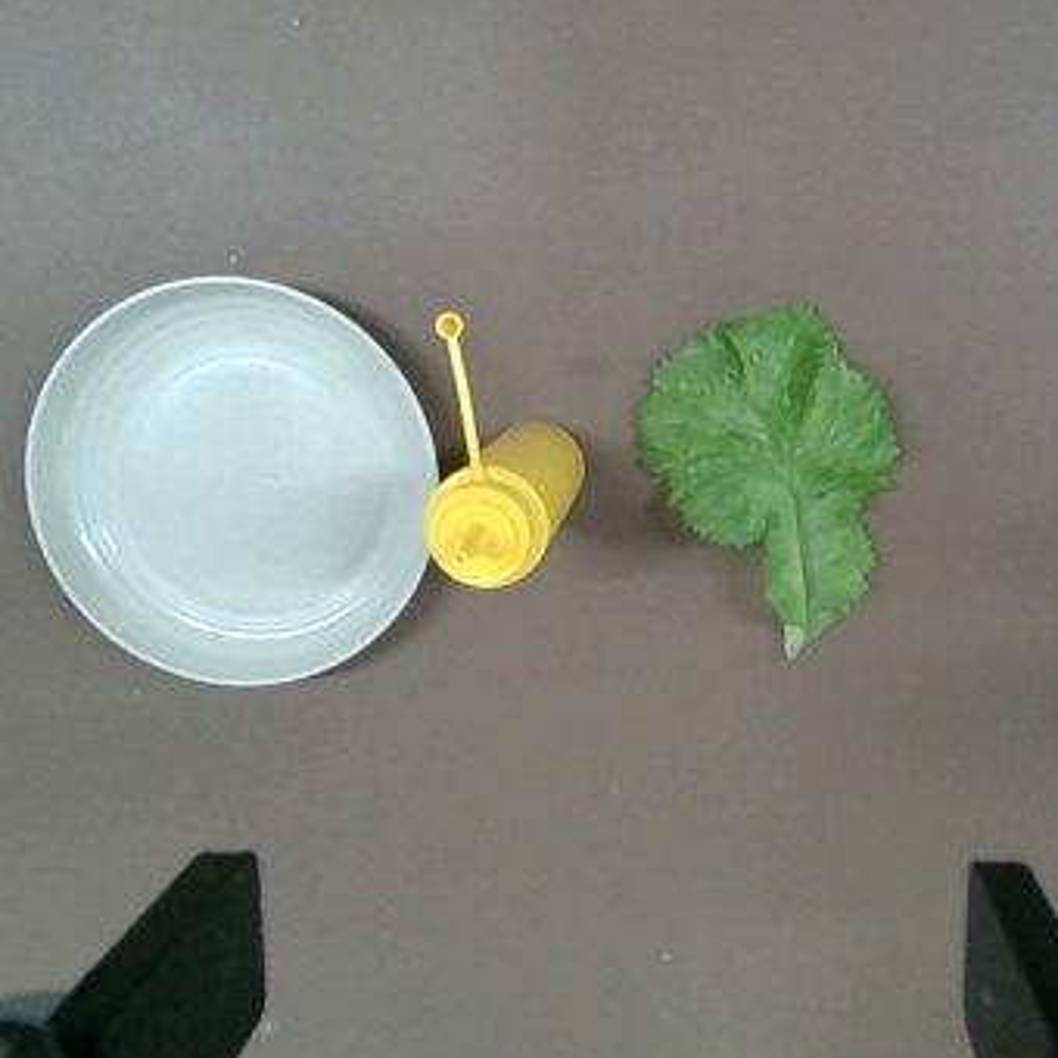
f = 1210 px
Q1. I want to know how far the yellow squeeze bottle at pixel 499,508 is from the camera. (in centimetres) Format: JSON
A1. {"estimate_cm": 44.3}

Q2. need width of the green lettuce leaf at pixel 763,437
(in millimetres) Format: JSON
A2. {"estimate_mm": 109}

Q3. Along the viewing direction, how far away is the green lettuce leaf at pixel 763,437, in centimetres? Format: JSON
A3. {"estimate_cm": 57.3}

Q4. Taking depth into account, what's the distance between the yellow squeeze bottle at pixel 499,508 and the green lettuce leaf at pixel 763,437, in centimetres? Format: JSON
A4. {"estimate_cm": 16.8}

